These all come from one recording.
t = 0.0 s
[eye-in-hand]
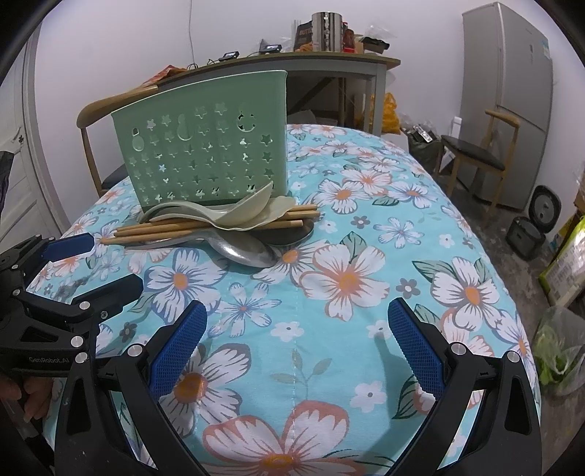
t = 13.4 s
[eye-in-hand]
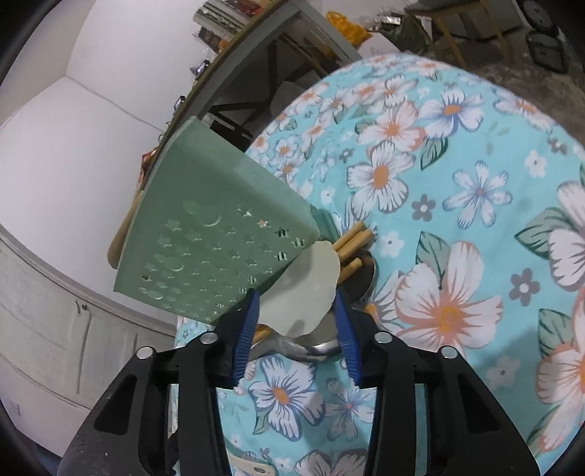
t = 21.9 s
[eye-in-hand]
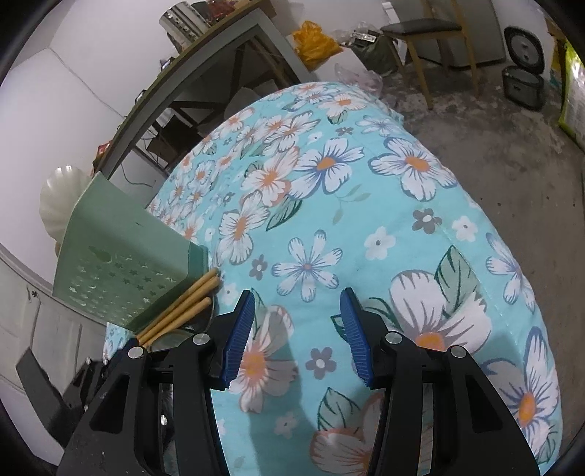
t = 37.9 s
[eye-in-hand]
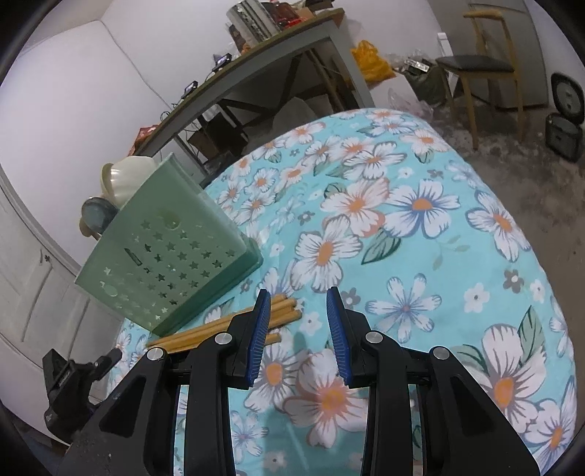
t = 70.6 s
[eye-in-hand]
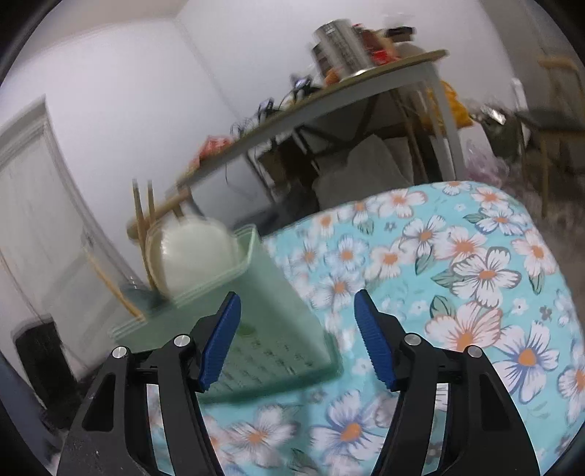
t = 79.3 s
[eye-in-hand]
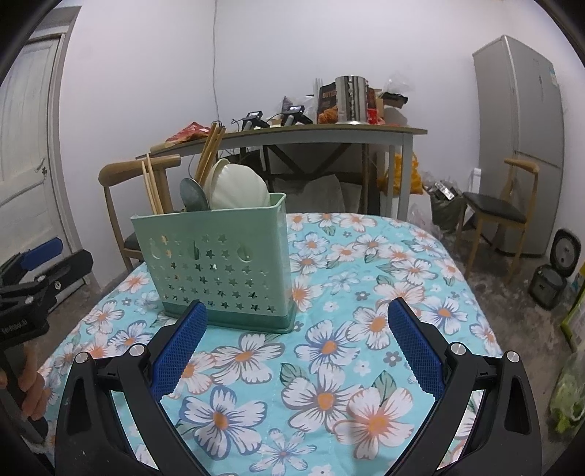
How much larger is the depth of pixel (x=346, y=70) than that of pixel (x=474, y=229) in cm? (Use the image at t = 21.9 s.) 81.4cm
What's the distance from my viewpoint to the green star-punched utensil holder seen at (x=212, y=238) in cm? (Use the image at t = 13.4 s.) 14.4cm
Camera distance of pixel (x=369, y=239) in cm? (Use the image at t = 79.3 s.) 39.7cm
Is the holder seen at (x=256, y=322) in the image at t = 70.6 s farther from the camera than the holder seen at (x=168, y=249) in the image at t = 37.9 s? no
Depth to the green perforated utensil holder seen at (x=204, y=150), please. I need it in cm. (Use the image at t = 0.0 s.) 18.0cm
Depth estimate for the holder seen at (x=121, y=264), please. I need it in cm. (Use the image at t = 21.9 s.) 14.9cm
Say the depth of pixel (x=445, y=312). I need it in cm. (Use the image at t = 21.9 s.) 8.3cm
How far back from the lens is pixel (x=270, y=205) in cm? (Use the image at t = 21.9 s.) 18.4cm
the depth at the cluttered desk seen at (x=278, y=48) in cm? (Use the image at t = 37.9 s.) 40.9cm
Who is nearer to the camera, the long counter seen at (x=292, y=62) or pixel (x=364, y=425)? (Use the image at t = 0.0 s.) pixel (x=364, y=425)
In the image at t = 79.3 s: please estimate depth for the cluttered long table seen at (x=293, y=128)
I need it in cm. 59.7cm
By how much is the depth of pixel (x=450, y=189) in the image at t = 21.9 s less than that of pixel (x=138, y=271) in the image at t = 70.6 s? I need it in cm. 107.9cm
